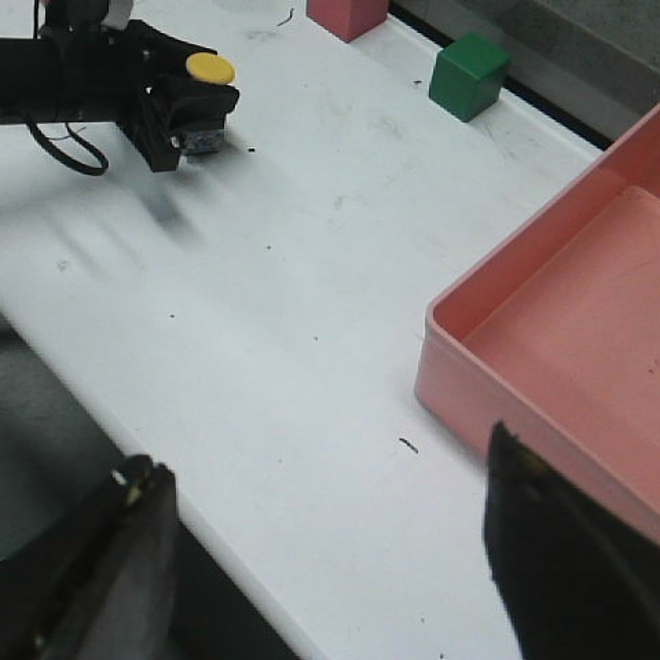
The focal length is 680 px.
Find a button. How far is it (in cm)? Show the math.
Position in the image: (205, 68)
Endpoints: (185, 63), (234, 73)
Size in pixels = √((234 - 185)² + (73 - 63)²) = 50 px
Actual size ≈ 3.7 cm
Distance = focal length × actual size / size in pixels = 680 × 3.7 / 50 = 50.3 cm
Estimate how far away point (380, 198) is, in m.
0.568
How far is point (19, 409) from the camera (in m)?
1.235
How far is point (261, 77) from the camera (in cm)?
63.8
